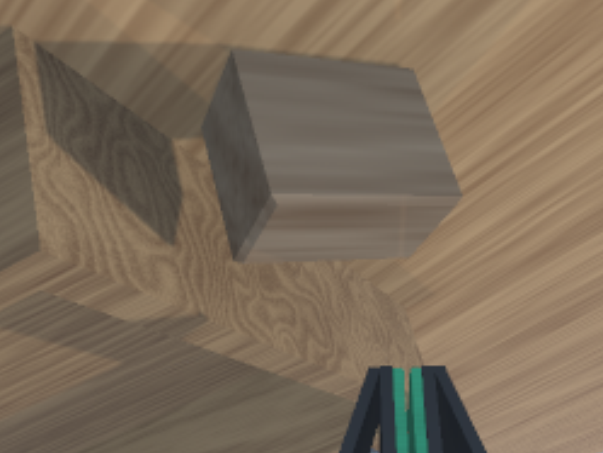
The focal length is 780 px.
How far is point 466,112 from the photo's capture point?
139mm

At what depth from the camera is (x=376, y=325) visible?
7.12 inches

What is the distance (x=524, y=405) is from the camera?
1.190ft

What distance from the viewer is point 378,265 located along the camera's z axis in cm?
18.5

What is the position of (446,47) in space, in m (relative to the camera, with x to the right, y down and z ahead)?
(0.023, -0.028, 0.122)

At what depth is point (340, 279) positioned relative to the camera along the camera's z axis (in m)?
0.17

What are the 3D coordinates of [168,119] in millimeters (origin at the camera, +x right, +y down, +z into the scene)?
(-20, -16, 122)

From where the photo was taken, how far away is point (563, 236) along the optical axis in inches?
7.76

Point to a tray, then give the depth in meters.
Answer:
(35, 381), 0.186 meters

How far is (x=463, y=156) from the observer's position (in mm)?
151

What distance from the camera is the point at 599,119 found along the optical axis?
0.498 ft

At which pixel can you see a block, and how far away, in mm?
(325, 161), 105 mm
